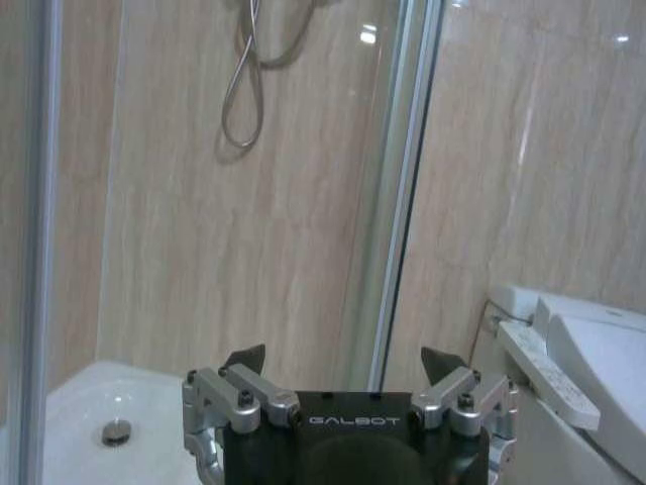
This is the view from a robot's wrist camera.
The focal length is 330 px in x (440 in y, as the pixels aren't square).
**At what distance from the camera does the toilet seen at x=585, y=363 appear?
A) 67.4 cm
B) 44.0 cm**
A

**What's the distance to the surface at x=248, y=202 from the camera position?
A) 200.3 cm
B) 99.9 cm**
B

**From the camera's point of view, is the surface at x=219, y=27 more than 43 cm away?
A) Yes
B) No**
A

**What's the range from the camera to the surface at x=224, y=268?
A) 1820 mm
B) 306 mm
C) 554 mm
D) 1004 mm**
D

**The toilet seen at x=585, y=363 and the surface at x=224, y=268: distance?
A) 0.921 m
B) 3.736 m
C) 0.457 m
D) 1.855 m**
A

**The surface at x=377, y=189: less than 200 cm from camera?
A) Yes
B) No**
A

